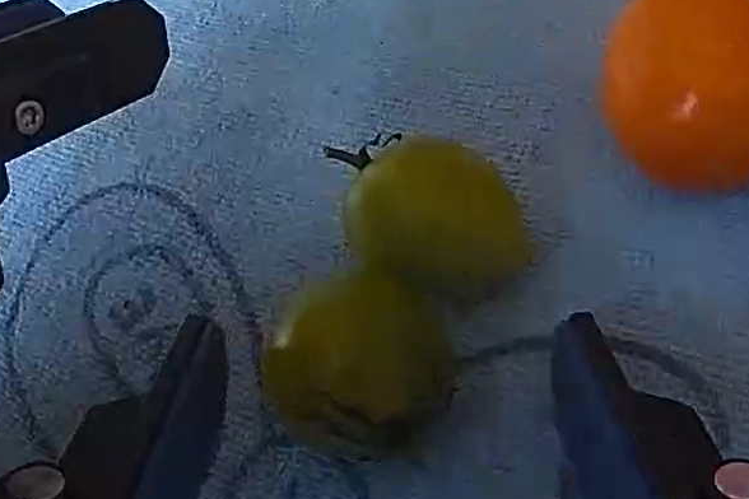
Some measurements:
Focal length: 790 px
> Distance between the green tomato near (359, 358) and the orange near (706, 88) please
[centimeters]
I get 6.9 centimeters.
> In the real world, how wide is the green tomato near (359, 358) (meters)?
Maybe 0.030 meters.
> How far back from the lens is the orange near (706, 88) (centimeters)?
I'd estimate 11.9 centimeters.
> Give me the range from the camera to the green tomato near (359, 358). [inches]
Its depth is about 4.4 inches.
